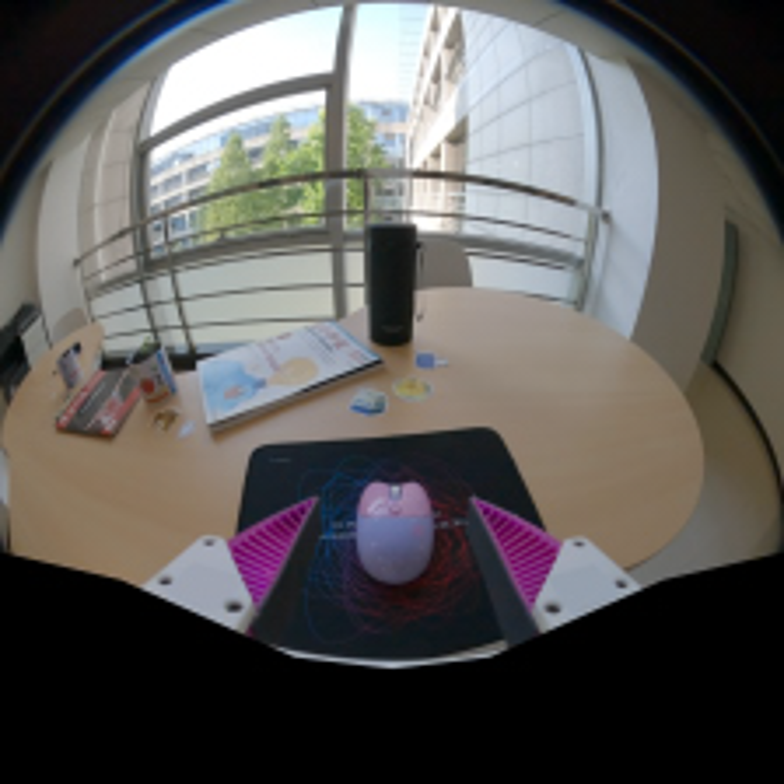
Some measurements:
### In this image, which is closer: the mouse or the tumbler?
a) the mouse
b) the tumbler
a

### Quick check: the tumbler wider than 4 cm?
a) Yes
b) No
a

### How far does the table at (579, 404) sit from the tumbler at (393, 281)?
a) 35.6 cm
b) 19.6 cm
a

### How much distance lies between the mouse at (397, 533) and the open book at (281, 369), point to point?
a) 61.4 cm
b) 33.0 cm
b

